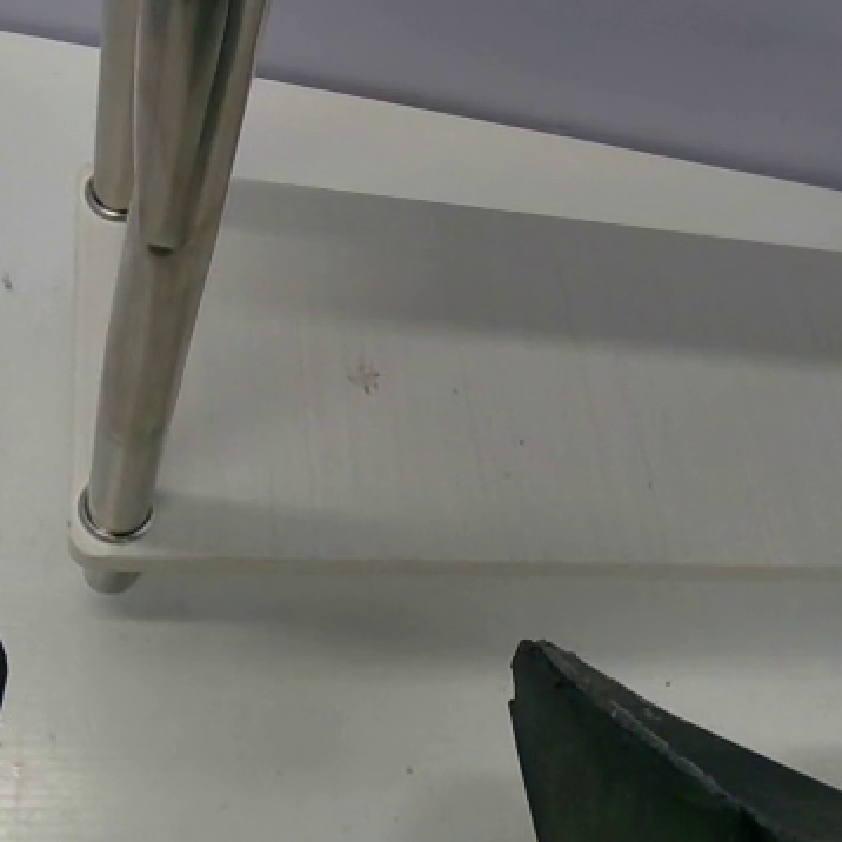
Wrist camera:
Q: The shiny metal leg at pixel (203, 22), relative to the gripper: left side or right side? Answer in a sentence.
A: To reach the shiny metal leg at pixel (203, 22), the hand has to go left.
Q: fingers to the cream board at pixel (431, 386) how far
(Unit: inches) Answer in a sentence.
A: The Euclidean distance from the gripper fingertips to the cream board at pixel (431, 386) is 11.7 in.
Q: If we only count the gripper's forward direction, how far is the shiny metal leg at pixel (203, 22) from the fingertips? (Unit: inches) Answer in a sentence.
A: The along-axis distance from the fingertips to the shiny metal leg at pixel (203, 22) works out to 3.6 in.
